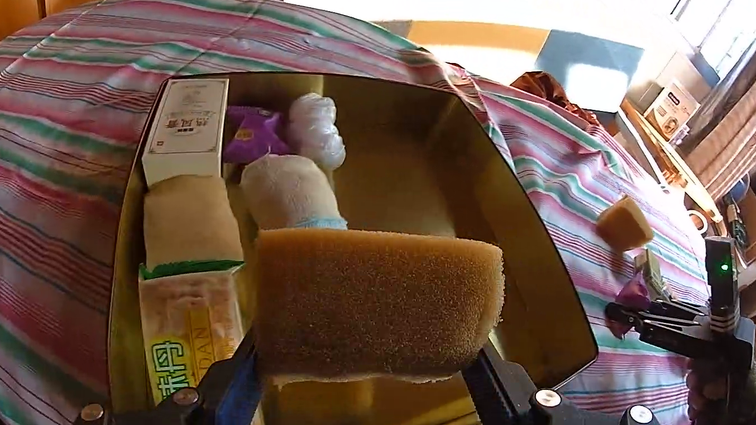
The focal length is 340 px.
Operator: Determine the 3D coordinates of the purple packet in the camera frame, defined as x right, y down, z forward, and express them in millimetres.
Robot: -86, -82, 238
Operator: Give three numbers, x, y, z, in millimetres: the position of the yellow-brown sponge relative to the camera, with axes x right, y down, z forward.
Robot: 4, 17, 97
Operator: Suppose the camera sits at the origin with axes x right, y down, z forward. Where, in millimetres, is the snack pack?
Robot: -81, 44, 138
